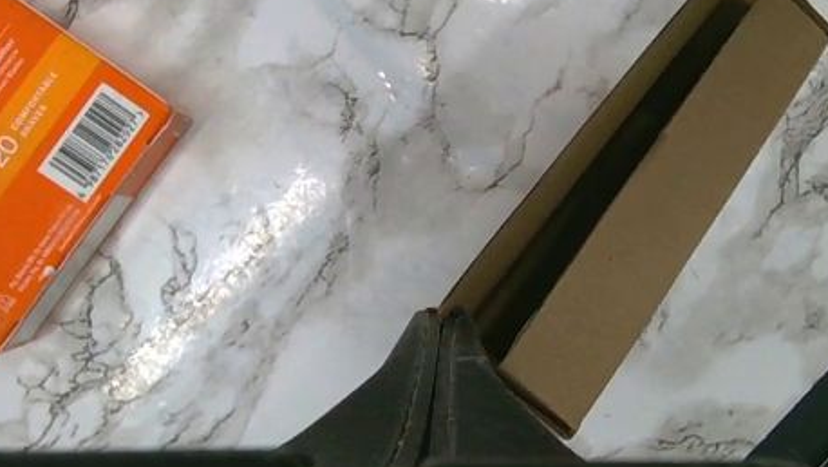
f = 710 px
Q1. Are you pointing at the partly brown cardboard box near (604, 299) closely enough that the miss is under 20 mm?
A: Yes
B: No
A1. B

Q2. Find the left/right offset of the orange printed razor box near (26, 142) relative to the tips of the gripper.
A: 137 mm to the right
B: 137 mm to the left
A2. B

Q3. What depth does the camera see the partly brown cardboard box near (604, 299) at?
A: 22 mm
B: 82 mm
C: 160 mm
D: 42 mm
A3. C

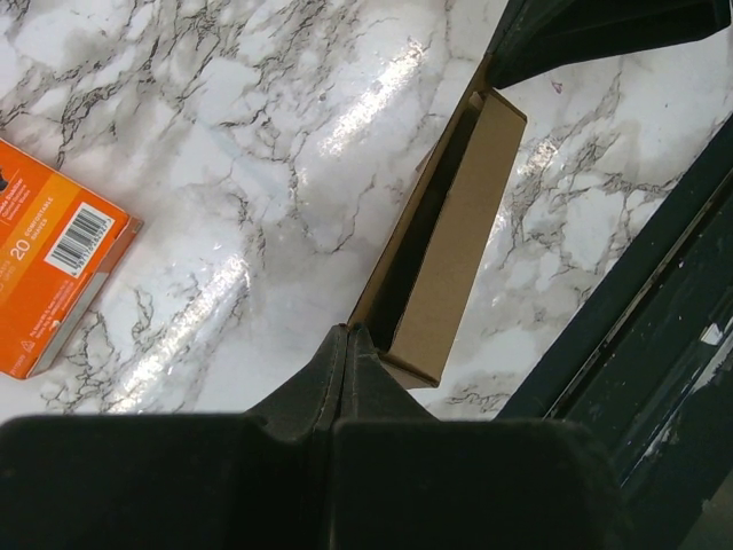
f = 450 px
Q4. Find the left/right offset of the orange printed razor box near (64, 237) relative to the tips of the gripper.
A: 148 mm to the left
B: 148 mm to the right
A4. A

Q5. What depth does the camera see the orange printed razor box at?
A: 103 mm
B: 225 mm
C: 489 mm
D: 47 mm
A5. B

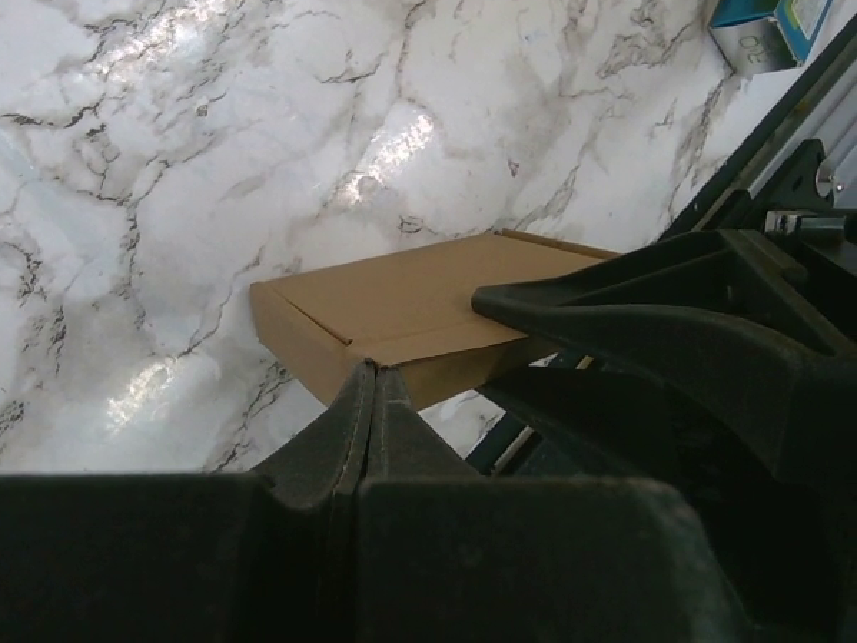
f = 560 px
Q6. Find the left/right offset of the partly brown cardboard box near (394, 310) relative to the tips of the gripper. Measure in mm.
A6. 3 mm to the right.

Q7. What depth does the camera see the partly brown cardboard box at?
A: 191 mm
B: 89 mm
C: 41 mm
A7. A

